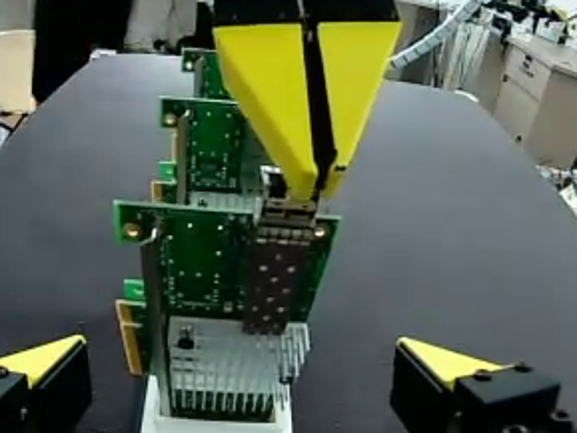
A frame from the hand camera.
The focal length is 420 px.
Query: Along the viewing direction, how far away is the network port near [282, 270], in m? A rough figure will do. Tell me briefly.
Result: 0.12 metres from the camera.
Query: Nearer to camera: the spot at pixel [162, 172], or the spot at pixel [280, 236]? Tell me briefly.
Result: Should be the spot at pixel [280, 236].
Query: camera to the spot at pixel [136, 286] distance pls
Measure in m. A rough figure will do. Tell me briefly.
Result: It's roughly 0.14 metres from the lens.
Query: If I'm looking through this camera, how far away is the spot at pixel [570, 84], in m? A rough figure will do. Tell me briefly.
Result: 1.59 metres or so.
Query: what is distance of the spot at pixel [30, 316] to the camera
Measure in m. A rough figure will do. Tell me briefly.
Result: The depth is 0.23 metres.
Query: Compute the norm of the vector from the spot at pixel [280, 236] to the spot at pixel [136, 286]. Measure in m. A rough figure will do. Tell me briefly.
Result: Roughly 0.06 metres.
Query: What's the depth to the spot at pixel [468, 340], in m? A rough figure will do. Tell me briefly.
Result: About 0.28 metres from the camera.
